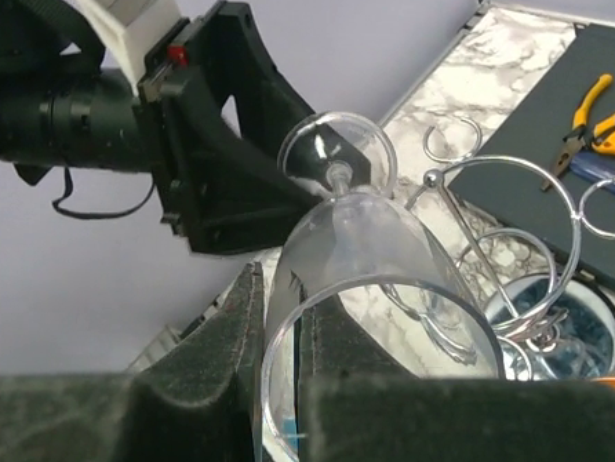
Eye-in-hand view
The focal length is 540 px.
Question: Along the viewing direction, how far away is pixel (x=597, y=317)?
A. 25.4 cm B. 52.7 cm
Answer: B

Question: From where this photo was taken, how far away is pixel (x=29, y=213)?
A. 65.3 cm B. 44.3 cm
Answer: A

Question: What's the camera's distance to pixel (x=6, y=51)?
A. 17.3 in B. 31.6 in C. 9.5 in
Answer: C

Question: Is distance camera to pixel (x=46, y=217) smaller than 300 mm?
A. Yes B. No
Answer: B

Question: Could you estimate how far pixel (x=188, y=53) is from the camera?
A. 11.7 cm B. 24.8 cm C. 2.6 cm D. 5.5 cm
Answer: B

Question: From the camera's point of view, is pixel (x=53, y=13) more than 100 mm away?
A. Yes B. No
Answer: A

